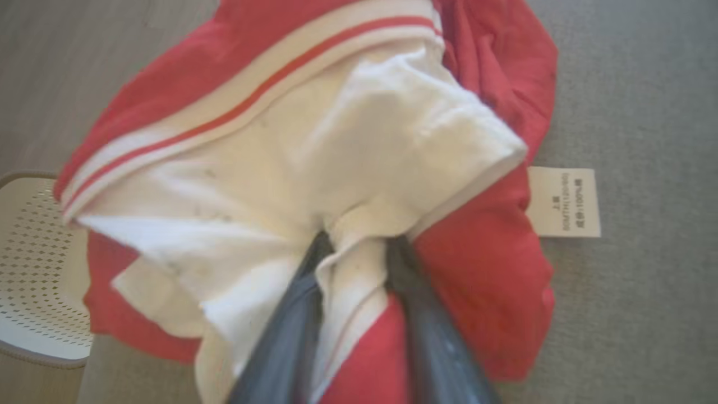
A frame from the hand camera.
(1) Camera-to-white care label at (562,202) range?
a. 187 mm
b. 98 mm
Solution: b
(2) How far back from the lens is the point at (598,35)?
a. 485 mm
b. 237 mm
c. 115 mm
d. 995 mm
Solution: c
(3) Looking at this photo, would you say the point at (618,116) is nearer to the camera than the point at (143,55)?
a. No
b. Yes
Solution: b
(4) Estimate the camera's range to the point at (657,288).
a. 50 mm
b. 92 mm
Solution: b
